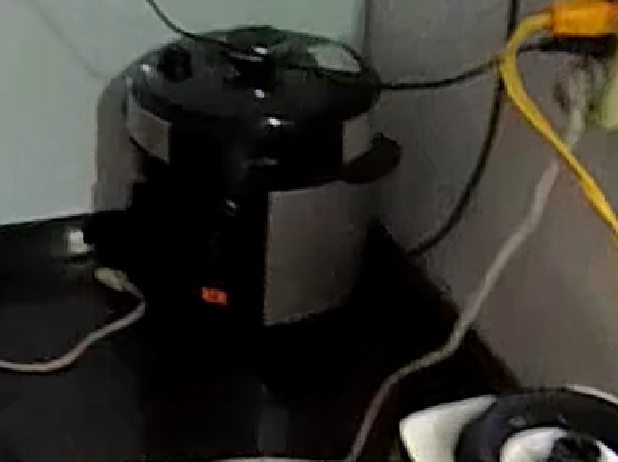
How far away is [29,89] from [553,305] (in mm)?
665

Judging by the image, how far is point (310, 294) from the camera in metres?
0.970

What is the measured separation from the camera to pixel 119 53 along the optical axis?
988 mm

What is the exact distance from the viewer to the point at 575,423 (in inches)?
25.43

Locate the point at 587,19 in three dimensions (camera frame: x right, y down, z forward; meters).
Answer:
(0.182, -0.140, 0.659)

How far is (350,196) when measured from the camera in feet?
2.994

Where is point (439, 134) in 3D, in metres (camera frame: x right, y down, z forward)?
(0.124, -0.094, 0.938)

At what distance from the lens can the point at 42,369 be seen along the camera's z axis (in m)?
0.965

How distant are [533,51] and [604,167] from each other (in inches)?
4.43

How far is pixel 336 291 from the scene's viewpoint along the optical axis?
0.972 meters

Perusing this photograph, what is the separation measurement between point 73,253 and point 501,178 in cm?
54.0

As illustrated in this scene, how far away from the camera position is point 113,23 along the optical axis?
3.045 feet

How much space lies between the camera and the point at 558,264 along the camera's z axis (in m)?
1.019

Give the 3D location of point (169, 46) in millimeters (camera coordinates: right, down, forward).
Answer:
(-148, -191, 949)

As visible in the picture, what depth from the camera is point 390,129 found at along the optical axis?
3.057ft
